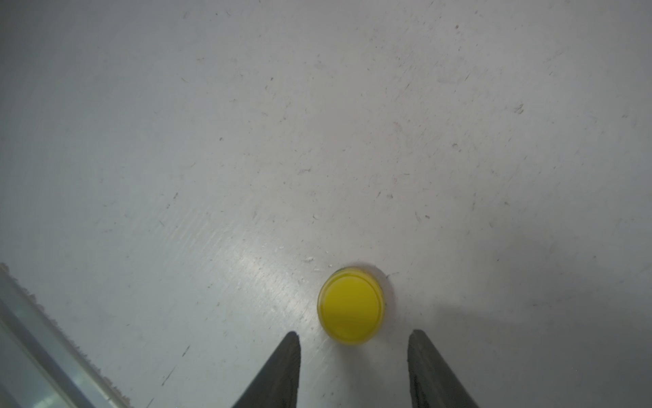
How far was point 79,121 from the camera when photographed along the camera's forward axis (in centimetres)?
14.7

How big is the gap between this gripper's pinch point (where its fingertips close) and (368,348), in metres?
0.027

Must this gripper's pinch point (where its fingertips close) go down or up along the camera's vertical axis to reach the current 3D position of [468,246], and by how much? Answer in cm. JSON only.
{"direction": "up", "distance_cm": 3.4}

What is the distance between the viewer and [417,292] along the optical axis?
0.118 metres

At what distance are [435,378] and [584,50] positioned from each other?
0.188 m

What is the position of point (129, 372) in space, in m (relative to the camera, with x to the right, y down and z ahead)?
(-0.116, 0.081, 0.123)

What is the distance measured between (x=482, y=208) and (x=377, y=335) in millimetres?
84

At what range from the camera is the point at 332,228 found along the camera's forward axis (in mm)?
125

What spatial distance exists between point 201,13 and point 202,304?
173 mm

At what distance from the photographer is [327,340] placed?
0.385 ft

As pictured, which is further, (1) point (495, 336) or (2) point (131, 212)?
(2) point (131, 212)

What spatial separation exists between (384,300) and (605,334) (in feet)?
0.352

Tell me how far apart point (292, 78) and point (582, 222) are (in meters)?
0.177

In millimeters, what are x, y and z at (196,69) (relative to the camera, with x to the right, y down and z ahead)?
(-92, -85, 145)

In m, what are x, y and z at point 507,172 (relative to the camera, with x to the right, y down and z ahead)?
(0.091, -0.021, 0.125)

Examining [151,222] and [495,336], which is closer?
[495,336]

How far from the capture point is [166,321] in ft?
0.410

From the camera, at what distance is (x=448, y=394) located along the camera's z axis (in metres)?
0.061

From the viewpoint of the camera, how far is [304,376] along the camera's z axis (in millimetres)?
116

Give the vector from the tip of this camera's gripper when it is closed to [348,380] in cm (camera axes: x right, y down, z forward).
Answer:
(-0.1, 2.8, 2.0)

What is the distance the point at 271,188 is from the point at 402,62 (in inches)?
4.14

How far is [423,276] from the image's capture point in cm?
11.9

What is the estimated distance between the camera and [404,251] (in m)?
0.121

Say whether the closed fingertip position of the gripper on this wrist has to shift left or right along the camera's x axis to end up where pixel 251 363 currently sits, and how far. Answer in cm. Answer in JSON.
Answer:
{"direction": "left", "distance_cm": 5.2}
